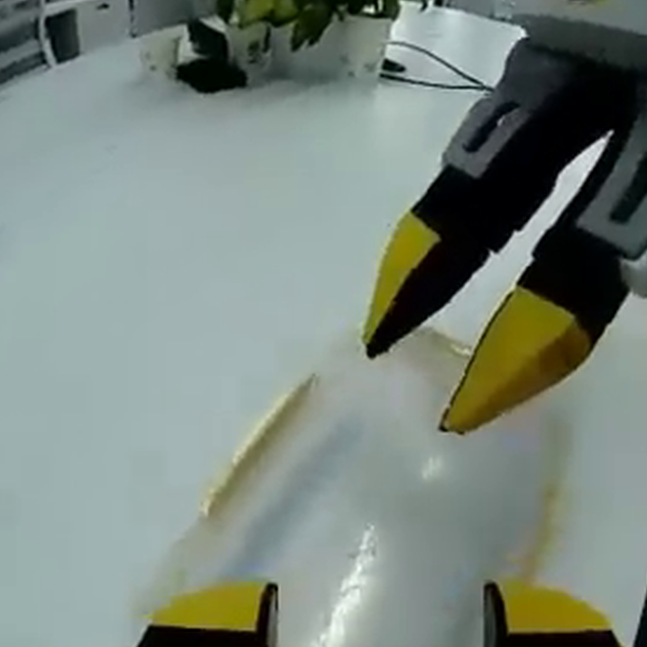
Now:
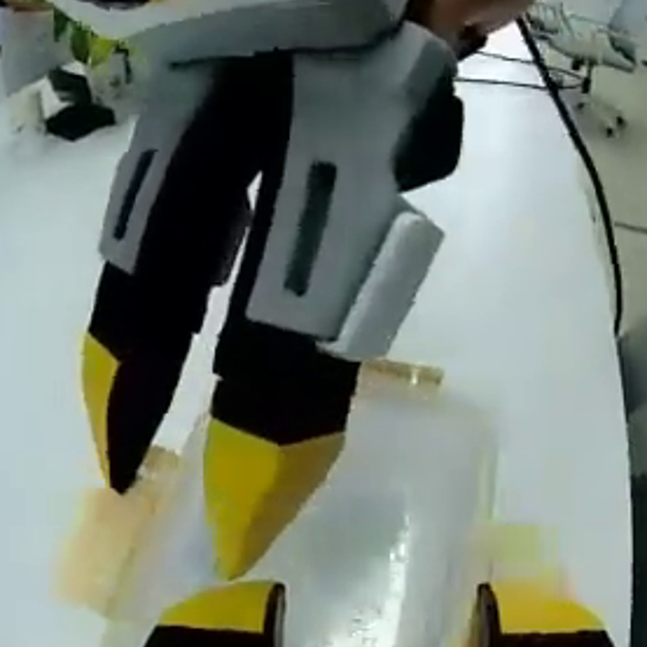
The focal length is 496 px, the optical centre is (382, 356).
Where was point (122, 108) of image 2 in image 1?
[257, 73]
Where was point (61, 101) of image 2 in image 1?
[195, 52]
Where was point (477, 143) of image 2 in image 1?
hidden
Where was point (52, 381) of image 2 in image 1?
[157, 308]
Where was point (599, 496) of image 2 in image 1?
[630, 530]
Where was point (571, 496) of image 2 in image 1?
[606, 523]
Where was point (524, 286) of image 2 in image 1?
hidden
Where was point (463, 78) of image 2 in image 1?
hidden
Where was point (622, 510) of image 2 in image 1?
out of view
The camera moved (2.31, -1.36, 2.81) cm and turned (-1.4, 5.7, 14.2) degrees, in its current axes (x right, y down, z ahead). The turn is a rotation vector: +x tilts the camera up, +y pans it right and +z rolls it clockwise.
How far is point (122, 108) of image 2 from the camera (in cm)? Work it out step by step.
In image 1: (257, 73)
Lens distortion: too large to triangulate
Depth by eye ≈ 58.7 cm
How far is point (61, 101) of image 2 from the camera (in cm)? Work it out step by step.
In image 1: (195, 52)
Lens distortion: too large to triangulate
Depth by eye ≈ 63.4 cm
